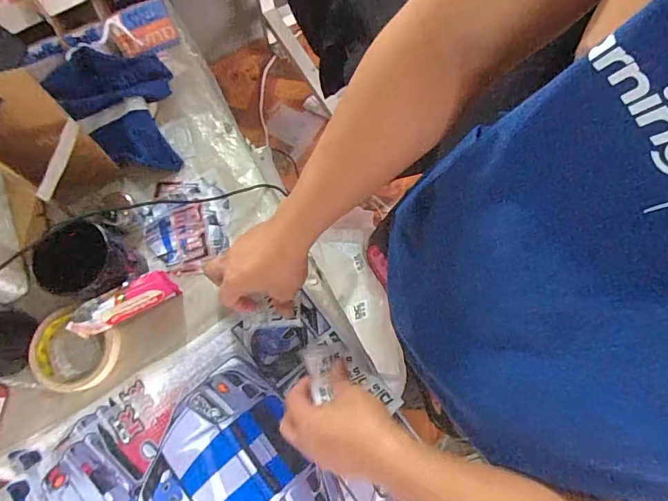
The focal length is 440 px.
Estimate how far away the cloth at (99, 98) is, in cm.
56.0
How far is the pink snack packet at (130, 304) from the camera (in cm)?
49.0
